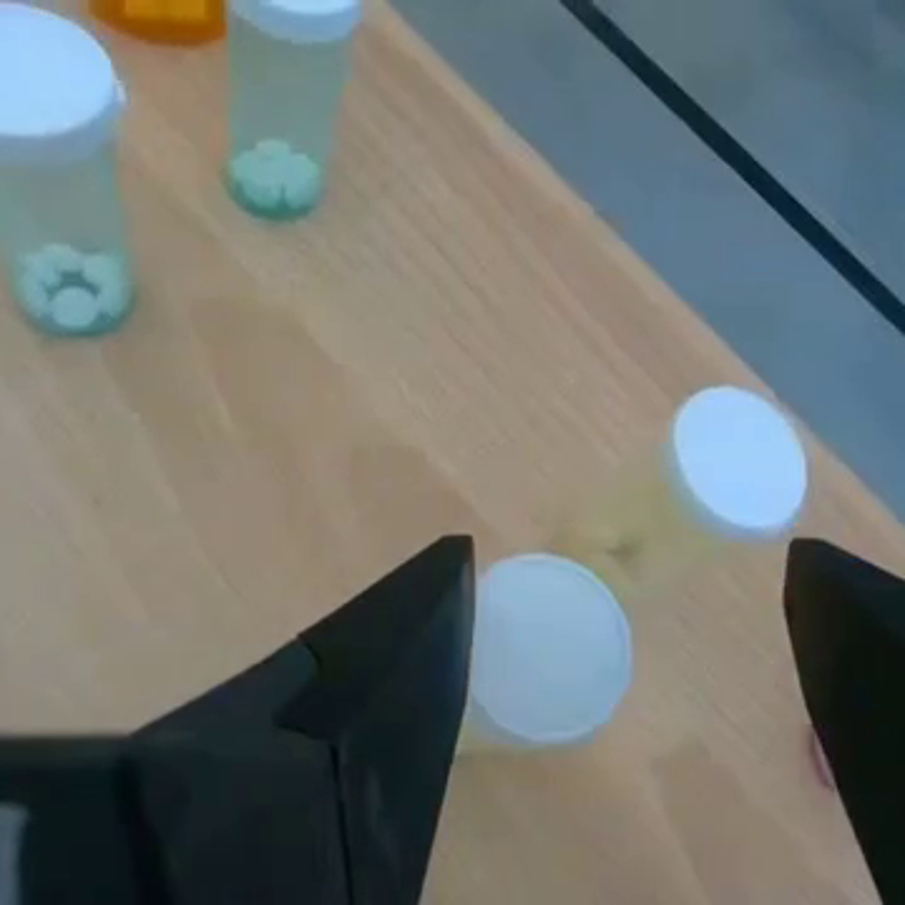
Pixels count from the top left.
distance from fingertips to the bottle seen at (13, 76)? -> ~116 millimeters
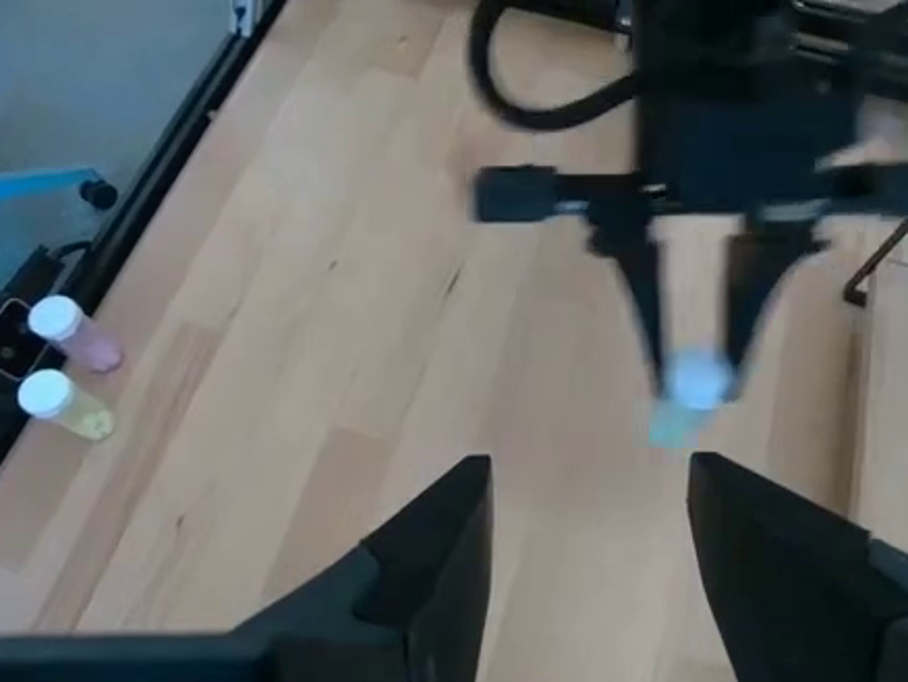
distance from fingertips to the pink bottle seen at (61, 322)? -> ~409 millimeters
